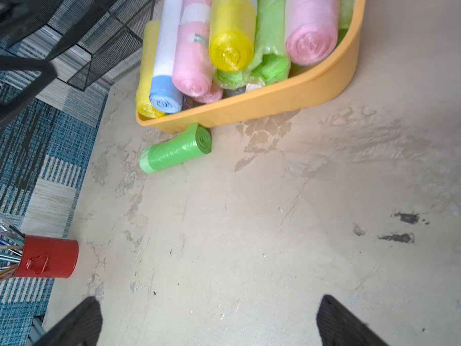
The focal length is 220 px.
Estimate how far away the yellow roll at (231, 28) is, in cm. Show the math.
True size ≈ 4.6 cm
Edge pixels: (210, 28), (255, 30)
Size in pixels = √((255 - 210)² + (30 - 28)²) = 45 px
Distance = focal length × true size / size in pixels = 220 × 4.6 / 45 = 22.5 cm
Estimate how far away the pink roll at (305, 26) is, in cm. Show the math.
True size ≈ 4.6 cm
Edge pixels: (285, 26), (337, 27)
Size in pixels = √((337 - 285)² + (27 - 26)²) = 52 px
Distance = focal length × true size / size in pixels = 220 × 4.6 / 52 = 19.5 cm
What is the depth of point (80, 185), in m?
0.76
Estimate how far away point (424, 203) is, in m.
0.19
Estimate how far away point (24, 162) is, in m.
0.64
